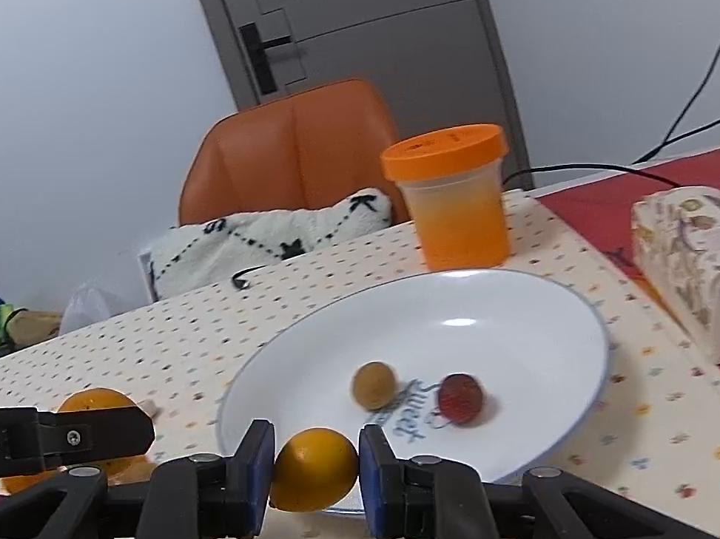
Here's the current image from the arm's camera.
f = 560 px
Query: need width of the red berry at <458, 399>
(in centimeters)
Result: around 2.3 cm
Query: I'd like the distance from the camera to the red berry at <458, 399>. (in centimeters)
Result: around 26.4 cm
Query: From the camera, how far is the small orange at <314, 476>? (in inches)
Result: around 4.7 in
